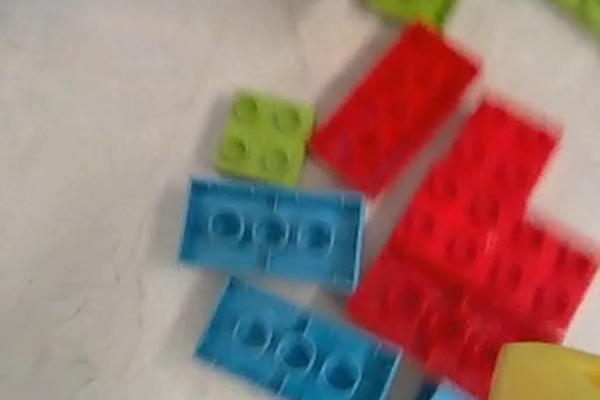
how long is the blue brick at (320, 364) actually, not in the image
Roughly is fine.
=> 62 mm
Can I get the width of the lime brick at (267, 133)? Roughly is fine.
=> 31 mm
Tell me if the blue brick at (320, 364) would slide into a 16 mm opening without touching the sides. (yes/no)
=> no
What is the Euclidean distance between the lime brick at (267, 133) and the blue brick at (320, 364)? Roughly is fine.
=> 83 mm
